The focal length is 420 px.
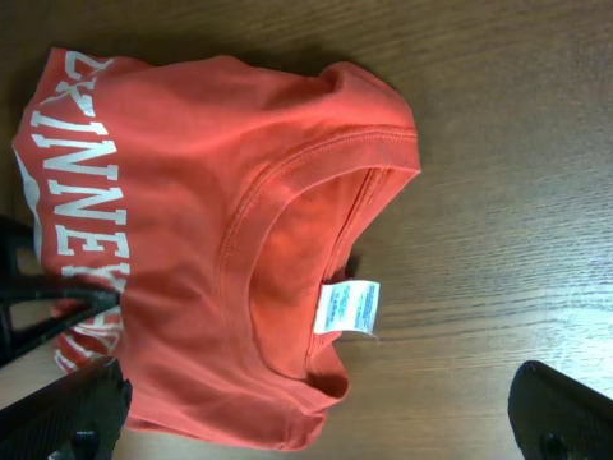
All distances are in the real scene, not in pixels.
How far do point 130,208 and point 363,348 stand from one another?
7.06 inches

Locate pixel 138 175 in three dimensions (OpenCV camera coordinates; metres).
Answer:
(-0.098, -0.032, 0.244)

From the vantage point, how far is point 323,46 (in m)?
0.226

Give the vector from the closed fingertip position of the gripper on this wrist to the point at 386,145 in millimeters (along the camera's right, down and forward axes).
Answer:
(40, -79, 122)

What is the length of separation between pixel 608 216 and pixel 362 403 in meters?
0.207

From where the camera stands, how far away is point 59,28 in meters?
0.252

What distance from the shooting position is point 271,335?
0.256m

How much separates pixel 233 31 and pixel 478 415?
11.93 inches

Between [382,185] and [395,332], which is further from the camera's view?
[395,332]

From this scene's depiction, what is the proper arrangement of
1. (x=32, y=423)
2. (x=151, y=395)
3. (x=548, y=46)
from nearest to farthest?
1. (x=32, y=423)
2. (x=548, y=46)
3. (x=151, y=395)

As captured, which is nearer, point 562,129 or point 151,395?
point 562,129

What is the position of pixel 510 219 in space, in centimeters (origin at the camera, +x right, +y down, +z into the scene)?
(12.0, -0.6, 24.0)

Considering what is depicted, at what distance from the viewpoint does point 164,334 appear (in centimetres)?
26.6

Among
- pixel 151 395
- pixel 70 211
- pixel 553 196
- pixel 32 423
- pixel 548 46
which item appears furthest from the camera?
pixel 151 395

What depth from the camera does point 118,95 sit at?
0.226m

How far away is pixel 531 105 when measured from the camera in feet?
0.708

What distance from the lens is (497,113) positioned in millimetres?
221

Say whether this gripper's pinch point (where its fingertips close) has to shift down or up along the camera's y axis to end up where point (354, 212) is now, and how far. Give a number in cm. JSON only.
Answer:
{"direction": "up", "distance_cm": 4.4}

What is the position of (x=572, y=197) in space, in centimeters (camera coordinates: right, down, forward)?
(15.1, -1.8, 22.8)

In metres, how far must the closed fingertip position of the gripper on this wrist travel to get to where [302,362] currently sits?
0.174

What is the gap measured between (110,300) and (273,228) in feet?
0.381

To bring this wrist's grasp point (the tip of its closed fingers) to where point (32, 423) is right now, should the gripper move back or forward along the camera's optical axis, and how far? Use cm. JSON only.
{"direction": "back", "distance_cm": 2.9}

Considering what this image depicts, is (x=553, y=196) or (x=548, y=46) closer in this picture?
(x=548, y=46)

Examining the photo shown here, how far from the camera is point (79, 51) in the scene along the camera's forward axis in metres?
0.254

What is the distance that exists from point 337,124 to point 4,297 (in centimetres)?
20.5

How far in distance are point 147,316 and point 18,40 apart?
0.621 feet

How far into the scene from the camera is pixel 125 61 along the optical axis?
0.790 feet
